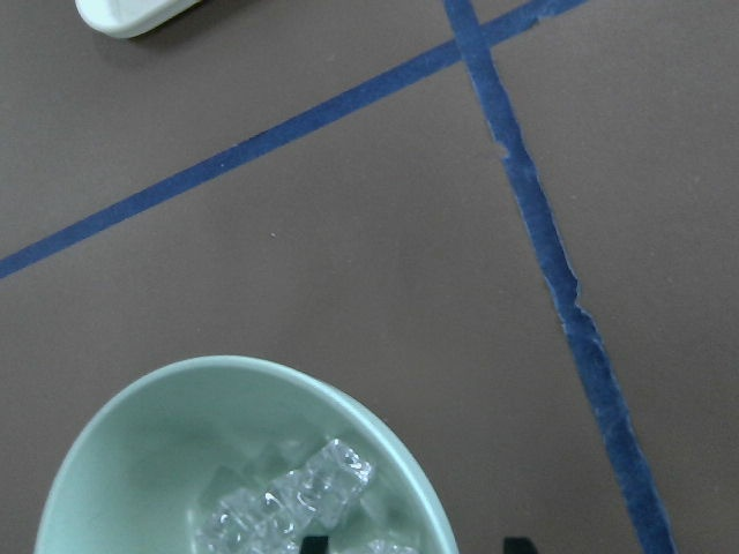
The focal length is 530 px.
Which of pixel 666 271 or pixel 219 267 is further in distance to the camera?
pixel 219 267

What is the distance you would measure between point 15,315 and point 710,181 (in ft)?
0.994

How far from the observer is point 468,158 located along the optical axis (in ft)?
0.631

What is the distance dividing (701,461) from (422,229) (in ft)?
0.369

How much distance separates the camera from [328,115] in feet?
0.708

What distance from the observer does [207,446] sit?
18.9cm

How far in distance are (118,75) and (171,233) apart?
9.1 centimetres

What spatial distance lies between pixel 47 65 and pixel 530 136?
0.254 meters

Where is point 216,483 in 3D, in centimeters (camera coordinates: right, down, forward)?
(-5.6, 7.5, 19.2)

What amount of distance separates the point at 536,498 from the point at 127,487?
14.0 cm

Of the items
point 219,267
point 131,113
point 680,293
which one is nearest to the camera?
point 680,293

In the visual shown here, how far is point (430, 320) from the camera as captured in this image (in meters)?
0.189

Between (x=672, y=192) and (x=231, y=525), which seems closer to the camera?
(x=672, y=192)

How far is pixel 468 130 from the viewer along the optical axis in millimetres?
194

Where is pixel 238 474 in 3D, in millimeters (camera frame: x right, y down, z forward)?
(-47, 71, 191)

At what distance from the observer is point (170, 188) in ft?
0.789

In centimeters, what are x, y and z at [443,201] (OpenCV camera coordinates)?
(2.6, -2.7, 19.4)

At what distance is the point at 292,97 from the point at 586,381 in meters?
0.157

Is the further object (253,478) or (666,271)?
(253,478)

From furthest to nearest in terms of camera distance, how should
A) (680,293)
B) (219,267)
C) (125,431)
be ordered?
1. (219,267)
2. (125,431)
3. (680,293)

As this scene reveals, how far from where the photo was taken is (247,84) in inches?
9.15

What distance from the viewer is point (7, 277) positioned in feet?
0.888

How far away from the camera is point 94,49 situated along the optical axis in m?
0.271
